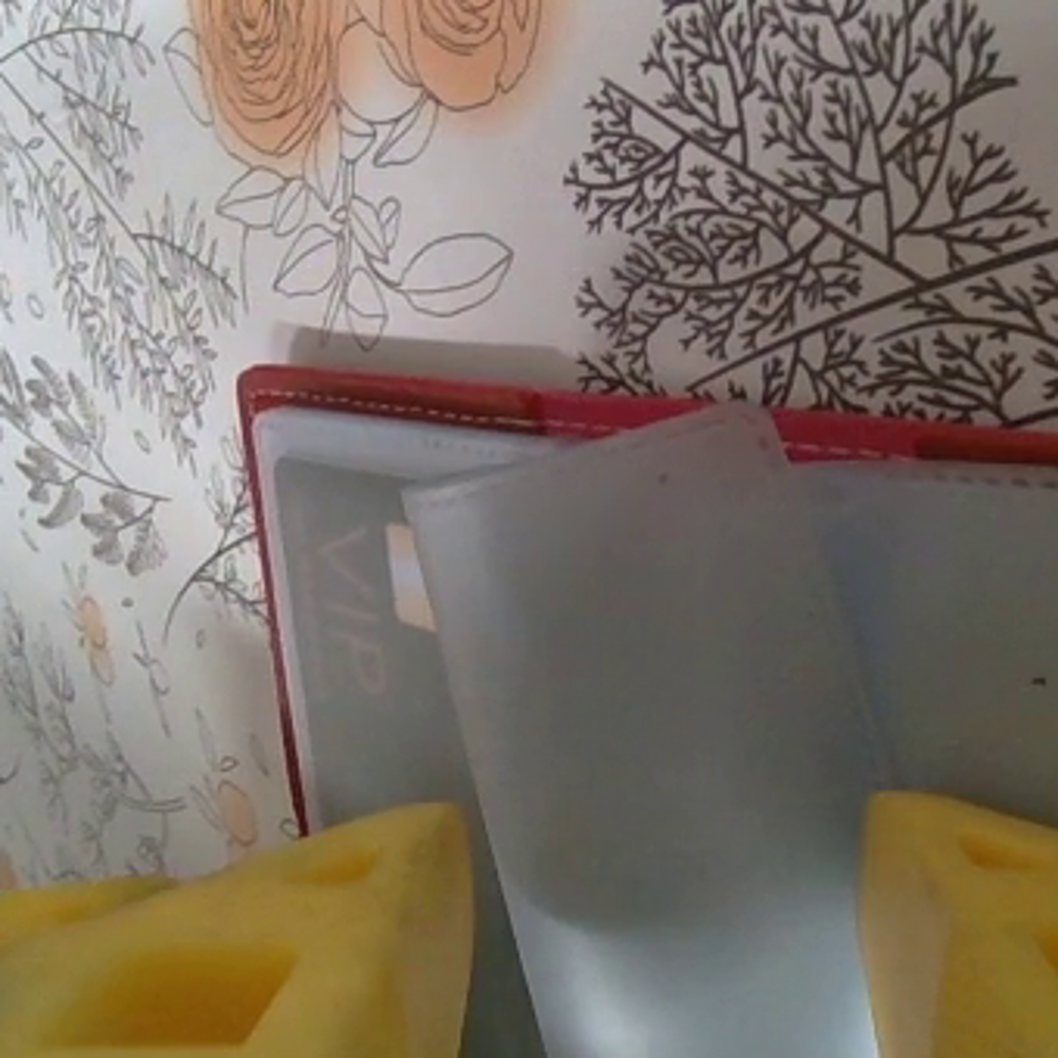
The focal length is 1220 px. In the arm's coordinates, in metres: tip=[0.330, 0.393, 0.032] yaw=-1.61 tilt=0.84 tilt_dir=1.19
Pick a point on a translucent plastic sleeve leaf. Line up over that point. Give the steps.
Translucent plastic sleeve leaf: at (648, 670)
Where the gripper would land: (709, 833)
Offset right in the image ≈ -0.005 m
Offset up in the image ≈ 0.013 m
Image right, in the arm's axes = (cos(yaw), sin(yaw)) = (cos(-1.61), sin(-1.61)) = (-0.039, -0.999)
Image up, in the arm's axes = (-sin(yaw), cos(yaw)) = (0.999, -0.039)
Move = offset right · image right + offset up · image up = -0.005 · (-0.039, -0.999) + 0.013 · (0.999, -0.039) = (0.013, 0.004) m
New position = tip + move = (0.330, 0.393) + (0.013, 0.004) = (0.343, 0.397) m
Distance to move = √(0.013² + 0.004²) = 0.014 m
Lined up before moving (within 0.02 m)? 0.014 < 0.02, so yes
